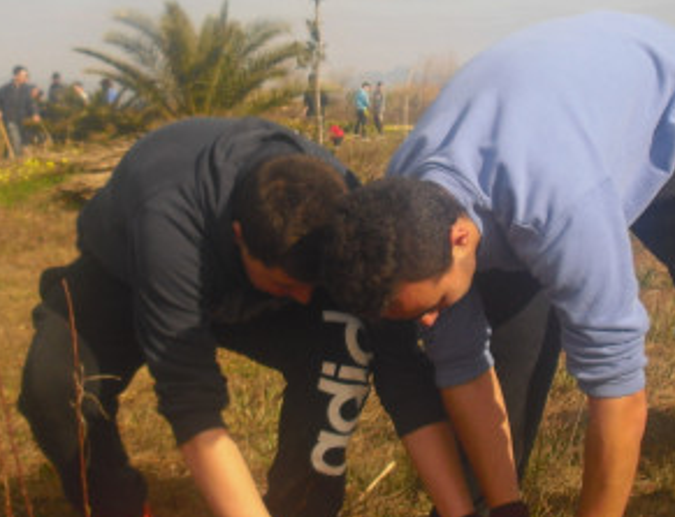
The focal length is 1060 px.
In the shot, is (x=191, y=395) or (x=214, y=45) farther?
(x=214, y=45)

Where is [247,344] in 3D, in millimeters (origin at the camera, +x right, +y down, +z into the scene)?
(-220, 207, 2646)

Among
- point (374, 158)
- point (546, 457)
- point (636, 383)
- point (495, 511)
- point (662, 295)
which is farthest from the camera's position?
point (374, 158)

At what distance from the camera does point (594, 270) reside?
6.05 feet

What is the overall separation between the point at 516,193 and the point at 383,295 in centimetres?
29

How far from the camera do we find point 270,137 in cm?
233

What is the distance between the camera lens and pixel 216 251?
221 centimetres

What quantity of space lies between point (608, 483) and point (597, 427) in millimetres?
115

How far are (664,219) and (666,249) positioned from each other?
0.07 meters

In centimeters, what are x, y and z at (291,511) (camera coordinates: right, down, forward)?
(-11, 61, 265)

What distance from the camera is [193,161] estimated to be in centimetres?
223

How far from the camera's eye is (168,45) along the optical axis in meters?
11.9

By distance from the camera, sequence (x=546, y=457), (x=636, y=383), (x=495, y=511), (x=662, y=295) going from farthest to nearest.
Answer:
1. (x=662, y=295)
2. (x=546, y=457)
3. (x=495, y=511)
4. (x=636, y=383)

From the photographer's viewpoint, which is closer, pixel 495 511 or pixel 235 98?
pixel 495 511

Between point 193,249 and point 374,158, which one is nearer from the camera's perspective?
point 193,249

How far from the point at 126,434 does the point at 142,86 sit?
27.7 ft

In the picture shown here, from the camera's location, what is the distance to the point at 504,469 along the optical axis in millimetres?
2453

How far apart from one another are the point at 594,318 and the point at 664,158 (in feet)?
1.28

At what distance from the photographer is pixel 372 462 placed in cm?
344

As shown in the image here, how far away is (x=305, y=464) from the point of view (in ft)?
8.53

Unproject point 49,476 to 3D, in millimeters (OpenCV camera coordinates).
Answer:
(-917, 691, 3524)

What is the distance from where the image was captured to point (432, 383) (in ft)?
8.23

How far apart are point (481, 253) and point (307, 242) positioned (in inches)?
13.7
